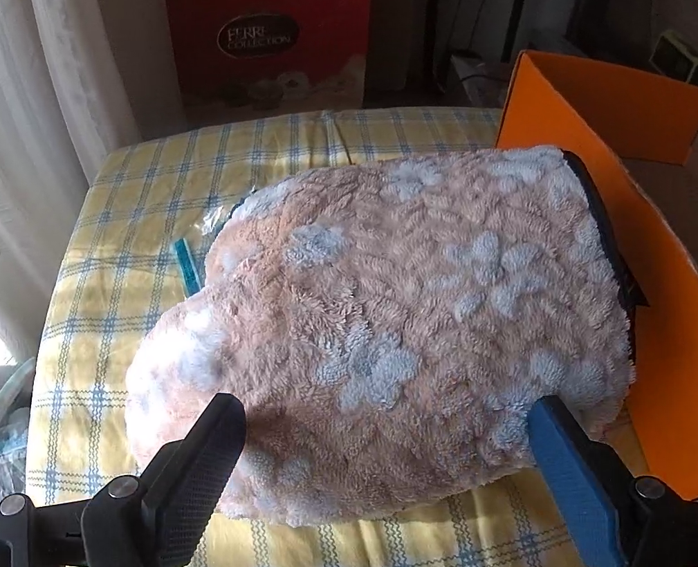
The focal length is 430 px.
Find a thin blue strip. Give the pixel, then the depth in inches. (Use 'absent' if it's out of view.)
187,267, 9.7in
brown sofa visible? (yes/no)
no
